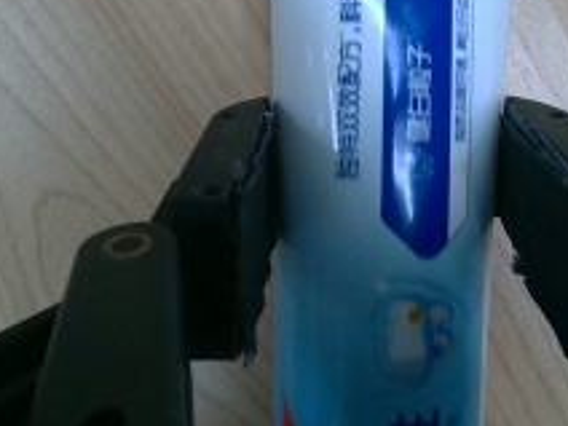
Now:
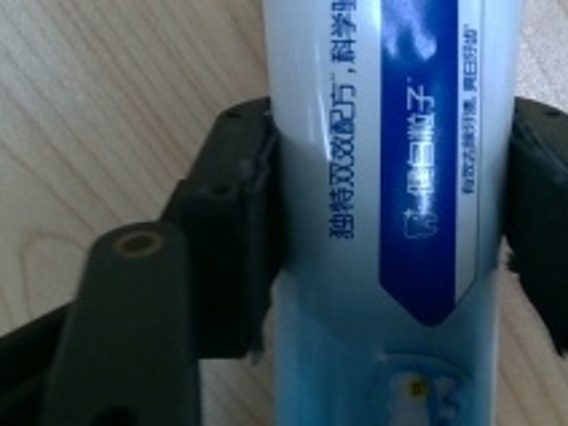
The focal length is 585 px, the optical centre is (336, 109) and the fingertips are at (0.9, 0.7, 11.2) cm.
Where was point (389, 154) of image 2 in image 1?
[390, 105]
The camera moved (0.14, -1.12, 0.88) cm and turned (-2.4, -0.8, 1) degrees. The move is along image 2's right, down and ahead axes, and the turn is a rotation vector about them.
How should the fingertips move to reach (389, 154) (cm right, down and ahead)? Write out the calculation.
Match in image 1: (390, 105)
Lens distortion: small
With the camera's turn undone = (390, 105) rotated by (2.4, 0.8, -1) degrees = (398, 79)
Disparity in y = 79 - 154 = -75 px
Pixels from centre = 79 - 109 = -30 px
Depth = (focal length · move down - pixels from centre · move ahead) / disparity = (585 · (-1.12) - (-30) · 0.88) / (-75) = (-655.2 - (-26.4)) / (-75) = -628.8 / (-75) = 8.4 cm
Right of the camera = (x - centre x) · depth / focal length = (389 - 336) · 8.4 / 585 = 0.8 cm
Down from the camera = (y - centre y) · depth / focal length = (154 - 109) · 8.4 / 585 = 0.6 cm
Offset = (right, down, depth) - fingertips = (0.8, 0.6, 8.4) - (0.9, 0.7, 11.2) = (-0.1, -0.1, -2.8) cm
Between the fingers? maybe
